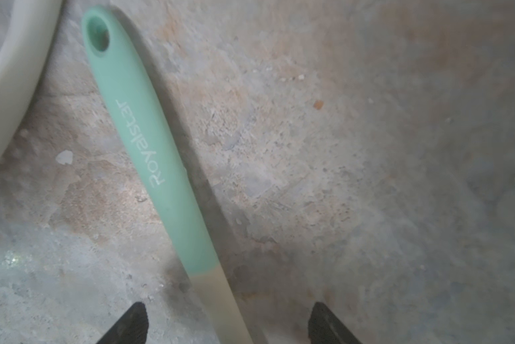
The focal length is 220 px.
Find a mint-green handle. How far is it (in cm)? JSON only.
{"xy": [126, 90], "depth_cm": 8.9}
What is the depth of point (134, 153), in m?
0.092
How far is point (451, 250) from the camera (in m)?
0.091
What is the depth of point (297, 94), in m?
0.092
